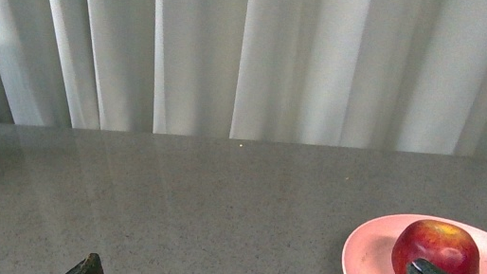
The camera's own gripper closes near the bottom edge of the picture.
Query: Distance the end effector must still advance to come level with the apple? Tell me briefly.
Result: Around 22.3 centimeters forward.
Query: Would you say the apple is left or right of the gripper? Tell me briefly.
Result: Looks like right.
